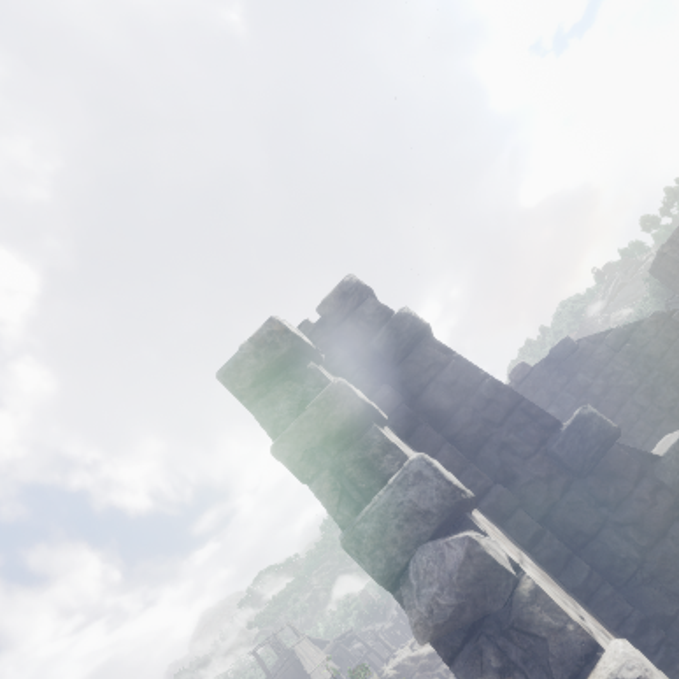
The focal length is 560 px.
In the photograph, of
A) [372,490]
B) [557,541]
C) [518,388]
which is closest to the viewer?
[372,490]

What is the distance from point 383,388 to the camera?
6554 millimetres

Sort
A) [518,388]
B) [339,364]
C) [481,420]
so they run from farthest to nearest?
[518,388]
[339,364]
[481,420]

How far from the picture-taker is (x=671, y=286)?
33584 mm

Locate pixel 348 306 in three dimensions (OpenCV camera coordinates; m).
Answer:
(0.15, -0.46, 7.33)

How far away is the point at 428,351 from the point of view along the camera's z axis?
683 cm

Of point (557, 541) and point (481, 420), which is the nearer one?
point (557, 541)

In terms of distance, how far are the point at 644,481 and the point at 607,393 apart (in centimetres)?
965

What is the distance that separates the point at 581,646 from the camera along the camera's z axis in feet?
9.44

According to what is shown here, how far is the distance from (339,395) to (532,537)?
279cm

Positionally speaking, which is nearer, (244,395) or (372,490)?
(372,490)

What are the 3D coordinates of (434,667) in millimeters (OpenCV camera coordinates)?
(6967, 22938, 41162)

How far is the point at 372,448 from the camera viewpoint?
417 cm

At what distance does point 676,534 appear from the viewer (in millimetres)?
5473

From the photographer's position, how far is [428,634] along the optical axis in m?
3.05

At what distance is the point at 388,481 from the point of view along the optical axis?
12.2ft

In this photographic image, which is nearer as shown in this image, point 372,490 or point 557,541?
point 372,490

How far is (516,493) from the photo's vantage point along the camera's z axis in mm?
6073

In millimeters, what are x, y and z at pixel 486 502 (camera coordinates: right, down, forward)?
(1559, 1673, 5848)

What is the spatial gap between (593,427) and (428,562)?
141 inches

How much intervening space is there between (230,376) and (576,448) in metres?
3.70

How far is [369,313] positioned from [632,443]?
10278mm

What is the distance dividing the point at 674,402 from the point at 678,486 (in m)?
9.85
